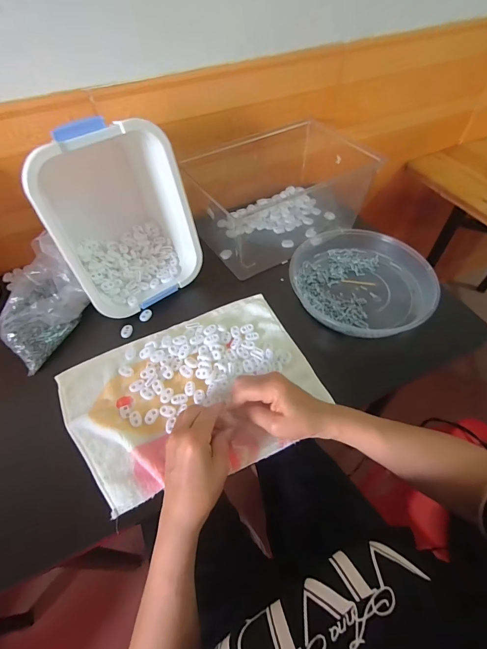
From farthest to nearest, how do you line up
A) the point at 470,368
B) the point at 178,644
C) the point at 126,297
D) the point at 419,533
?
the point at 470,368 > the point at 419,533 > the point at 126,297 > the point at 178,644

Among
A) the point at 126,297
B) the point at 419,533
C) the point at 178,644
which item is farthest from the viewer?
the point at 419,533

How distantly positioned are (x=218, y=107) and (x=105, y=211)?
10.66 inches

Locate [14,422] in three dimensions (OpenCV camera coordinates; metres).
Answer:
(-0.413, 0.177, 0.598)

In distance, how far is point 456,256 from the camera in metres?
1.666

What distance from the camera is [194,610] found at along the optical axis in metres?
0.339

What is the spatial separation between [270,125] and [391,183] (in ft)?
2.375

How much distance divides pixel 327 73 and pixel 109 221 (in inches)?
19.52

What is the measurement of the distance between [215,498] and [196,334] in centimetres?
23.4

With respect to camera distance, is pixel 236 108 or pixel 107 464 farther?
pixel 236 108

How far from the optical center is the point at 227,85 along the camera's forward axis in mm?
574

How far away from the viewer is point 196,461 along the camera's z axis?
344mm

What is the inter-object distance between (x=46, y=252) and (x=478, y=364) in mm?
1693

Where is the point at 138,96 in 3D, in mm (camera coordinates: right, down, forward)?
(-162, -352, 512)

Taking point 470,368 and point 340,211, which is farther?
point 470,368

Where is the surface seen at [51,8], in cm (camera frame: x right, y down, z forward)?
(-44.2, -72.7, 76.2)

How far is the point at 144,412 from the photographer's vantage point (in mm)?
443

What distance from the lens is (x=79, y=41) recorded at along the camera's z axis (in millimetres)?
844

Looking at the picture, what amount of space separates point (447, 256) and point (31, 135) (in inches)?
72.23

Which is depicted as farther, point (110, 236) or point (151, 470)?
point (110, 236)

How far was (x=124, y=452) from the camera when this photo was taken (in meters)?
0.410

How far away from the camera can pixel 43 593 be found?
0.955m

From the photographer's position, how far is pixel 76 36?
0.822 m
